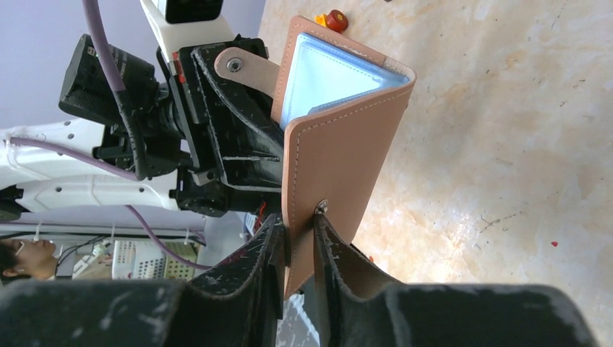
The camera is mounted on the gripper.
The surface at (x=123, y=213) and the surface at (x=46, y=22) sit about 415 mm from each other.
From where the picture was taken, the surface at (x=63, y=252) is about 705 mm away.
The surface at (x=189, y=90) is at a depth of 208 mm.
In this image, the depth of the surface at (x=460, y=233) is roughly 246 mm.
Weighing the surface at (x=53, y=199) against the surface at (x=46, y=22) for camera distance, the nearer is the surface at (x=53, y=199).
